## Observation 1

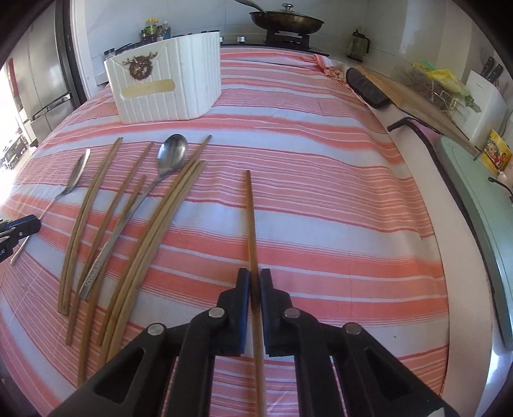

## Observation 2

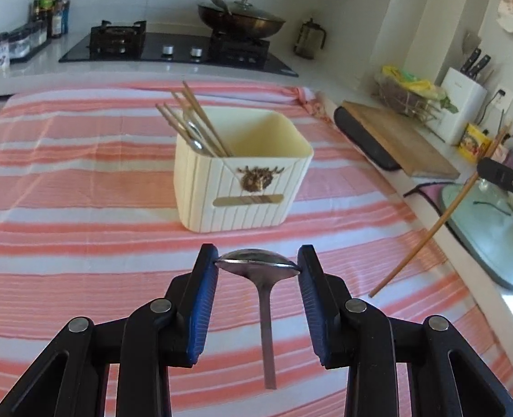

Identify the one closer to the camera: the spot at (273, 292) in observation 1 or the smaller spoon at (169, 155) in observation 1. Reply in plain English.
Should be the spot at (273, 292) in observation 1.
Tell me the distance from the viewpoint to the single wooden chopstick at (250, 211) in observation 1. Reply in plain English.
Roughly 6.0 inches from the viewpoint.
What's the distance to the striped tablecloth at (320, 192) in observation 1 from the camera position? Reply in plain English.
Close to 6.6 inches.
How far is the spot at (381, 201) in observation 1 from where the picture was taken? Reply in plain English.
I'd estimate 6.4 inches.
